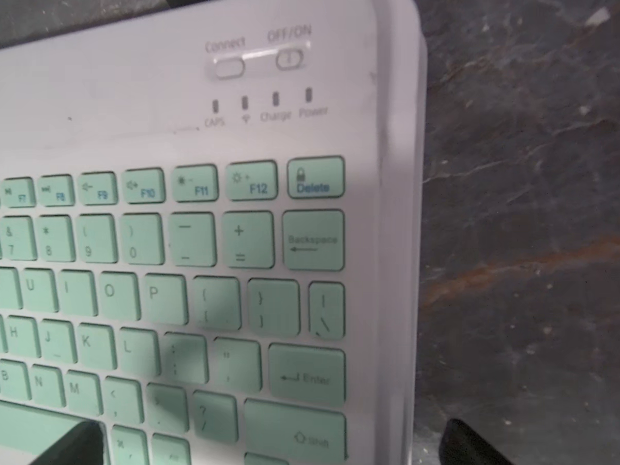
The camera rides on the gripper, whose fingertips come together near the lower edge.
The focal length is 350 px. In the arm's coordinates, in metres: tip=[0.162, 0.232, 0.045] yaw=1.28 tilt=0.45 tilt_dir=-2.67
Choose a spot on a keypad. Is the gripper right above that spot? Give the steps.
Keypad: pixel (33, 321)
Spot straight below the gripper: (277, 442)
Error right in the image: about -0.089 m
Error up in the image: about 0.023 m
Image right, in the arm's axes = (cos(yaw), sin(yaw)) = (cos(1.28), sin(1.28)) = (0.287, 0.958)
Image up, in the arm's axes = (-sin(yaw), cos(yaw)) = (-0.958, 0.287)
Move = error right * image right + error up * image up = -0.089 * (0.287, 0.958) + 0.023 * (-0.958, 0.287) = (-0.048, -0.079) m
Target = tip + move = (0.162, 0.232) + (-0.048, -0.079) = (0.114, 0.153) m
Distance to move = sqrt((-0.048)^2 + (-0.079)^2) = 0.092 m
Lined up (within 0.02 m)? 0.092 >= 0.02, so no
